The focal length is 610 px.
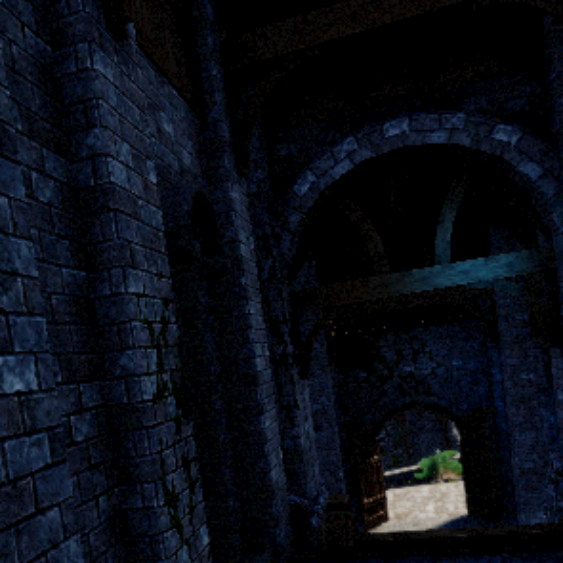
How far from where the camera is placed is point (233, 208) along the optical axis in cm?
806

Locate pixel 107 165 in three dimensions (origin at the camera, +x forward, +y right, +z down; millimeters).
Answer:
(4230, -1193, -750)

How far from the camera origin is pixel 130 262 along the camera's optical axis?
425 cm

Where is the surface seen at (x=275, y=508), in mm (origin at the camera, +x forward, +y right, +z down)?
(7603, -81, 2970)

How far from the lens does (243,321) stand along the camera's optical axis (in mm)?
7870

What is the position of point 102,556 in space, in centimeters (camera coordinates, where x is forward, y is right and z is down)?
(355, -115, 176)

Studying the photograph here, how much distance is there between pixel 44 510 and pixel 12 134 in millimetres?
1834

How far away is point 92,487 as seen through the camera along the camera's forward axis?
11.9 ft

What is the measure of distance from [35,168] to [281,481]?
5.84 m

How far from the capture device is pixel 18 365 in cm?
265

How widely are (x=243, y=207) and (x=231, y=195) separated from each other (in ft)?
1.84

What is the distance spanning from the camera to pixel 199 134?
806 cm

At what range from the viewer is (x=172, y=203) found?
6081mm

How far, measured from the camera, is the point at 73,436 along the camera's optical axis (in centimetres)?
353

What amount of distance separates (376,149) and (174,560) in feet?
27.4

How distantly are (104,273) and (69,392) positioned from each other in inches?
35.8

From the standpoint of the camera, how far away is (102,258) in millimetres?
4153
